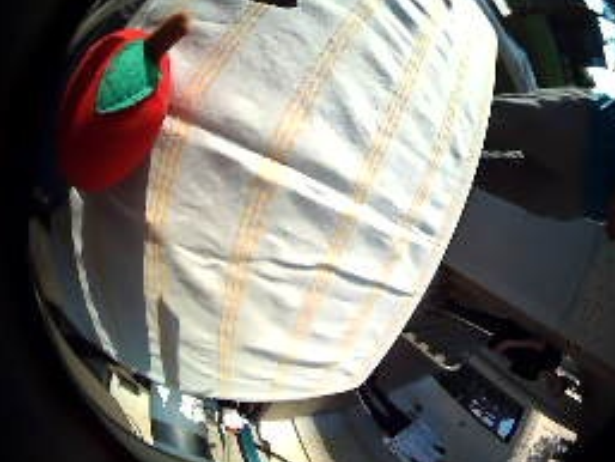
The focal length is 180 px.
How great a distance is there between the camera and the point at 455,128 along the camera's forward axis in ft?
0.409

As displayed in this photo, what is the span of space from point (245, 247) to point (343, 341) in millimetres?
152

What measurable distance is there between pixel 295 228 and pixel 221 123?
82mm

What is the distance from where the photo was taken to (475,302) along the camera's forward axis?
1178 millimetres

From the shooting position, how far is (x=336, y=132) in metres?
0.107

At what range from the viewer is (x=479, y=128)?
132 millimetres

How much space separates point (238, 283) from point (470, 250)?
165.6cm

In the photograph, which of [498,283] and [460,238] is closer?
[498,283]

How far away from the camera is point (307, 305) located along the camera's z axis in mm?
155

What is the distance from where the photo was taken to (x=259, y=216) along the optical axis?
0.387 feet

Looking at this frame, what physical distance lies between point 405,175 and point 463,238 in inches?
62.96

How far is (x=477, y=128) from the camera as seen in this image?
13.1cm

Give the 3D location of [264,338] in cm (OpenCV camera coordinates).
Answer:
(-4.4, 10.0, 15.8)

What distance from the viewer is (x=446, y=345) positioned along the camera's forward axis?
30.0 cm

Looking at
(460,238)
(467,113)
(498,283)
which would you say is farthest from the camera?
(460,238)

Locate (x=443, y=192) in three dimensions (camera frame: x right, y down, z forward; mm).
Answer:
(141, -37, 150)

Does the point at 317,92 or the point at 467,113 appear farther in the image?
the point at 467,113

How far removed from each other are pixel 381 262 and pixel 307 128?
5.12 inches

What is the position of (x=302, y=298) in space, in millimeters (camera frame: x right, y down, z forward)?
(-5, 56, 150)

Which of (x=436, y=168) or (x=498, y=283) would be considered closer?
(x=436, y=168)

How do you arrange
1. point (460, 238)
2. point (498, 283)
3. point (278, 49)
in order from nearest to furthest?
point (278, 49), point (498, 283), point (460, 238)

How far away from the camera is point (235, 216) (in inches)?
4.50

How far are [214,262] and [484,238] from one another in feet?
5.443
